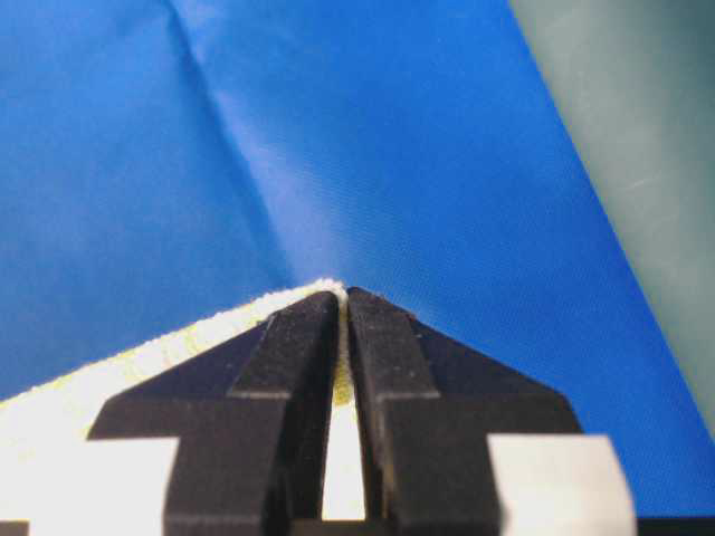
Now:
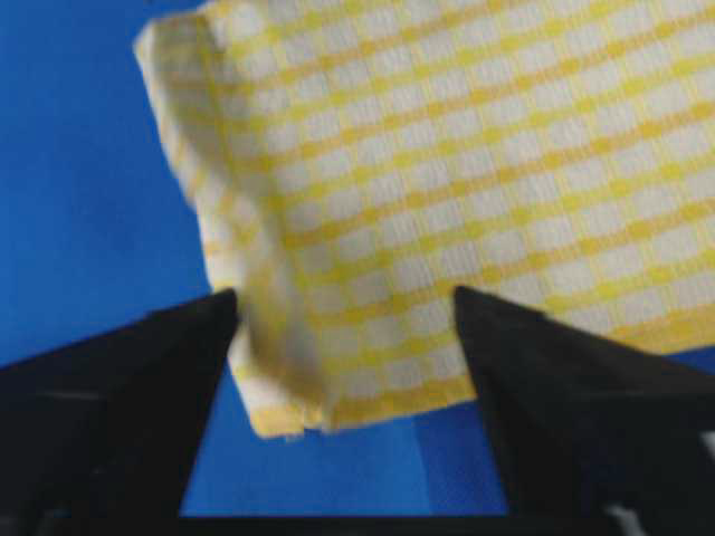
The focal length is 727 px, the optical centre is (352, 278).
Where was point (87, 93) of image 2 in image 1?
out of view
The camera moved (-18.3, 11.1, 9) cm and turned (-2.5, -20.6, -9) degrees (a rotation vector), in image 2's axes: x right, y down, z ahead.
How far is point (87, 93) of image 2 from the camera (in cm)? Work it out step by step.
Match in image 1: out of view, so can't triangulate
Estimated depth: about 27.1 cm
